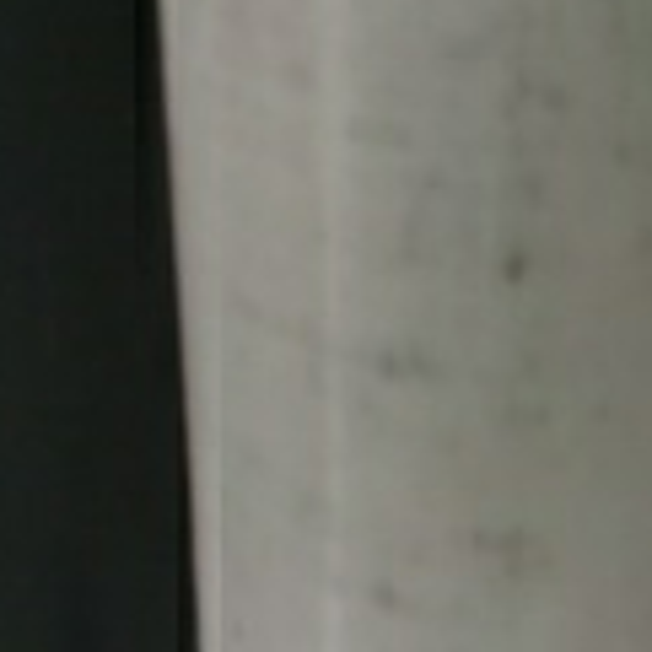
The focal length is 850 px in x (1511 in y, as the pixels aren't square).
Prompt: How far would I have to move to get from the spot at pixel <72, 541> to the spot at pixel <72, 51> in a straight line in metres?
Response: about 0.052 m

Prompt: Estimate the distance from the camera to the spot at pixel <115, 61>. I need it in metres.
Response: about 0.151 m

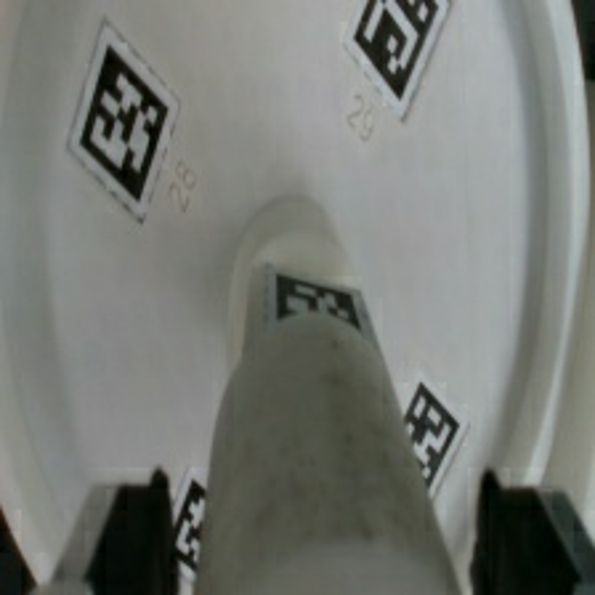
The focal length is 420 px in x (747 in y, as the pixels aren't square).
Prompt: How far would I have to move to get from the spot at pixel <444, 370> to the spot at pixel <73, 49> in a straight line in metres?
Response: about 0.141 m

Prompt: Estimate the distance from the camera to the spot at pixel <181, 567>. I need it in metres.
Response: about 0.164 m

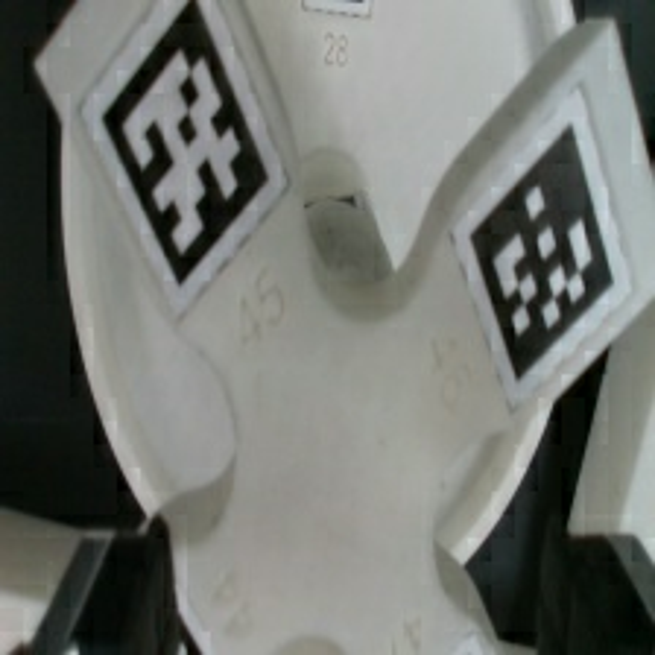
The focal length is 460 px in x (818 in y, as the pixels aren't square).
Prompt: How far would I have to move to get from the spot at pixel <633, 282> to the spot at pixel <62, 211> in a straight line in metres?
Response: about 0.195 m

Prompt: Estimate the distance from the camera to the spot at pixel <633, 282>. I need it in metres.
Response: about 0.084 m

